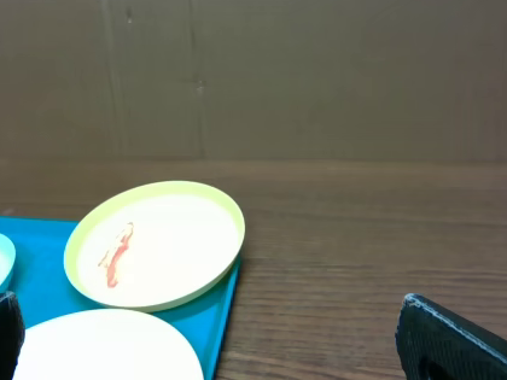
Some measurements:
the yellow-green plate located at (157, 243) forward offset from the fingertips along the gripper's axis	27.9 cm
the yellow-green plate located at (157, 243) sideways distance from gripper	left: 5.6 cm
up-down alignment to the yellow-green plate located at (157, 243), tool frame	down: 17.5 cm
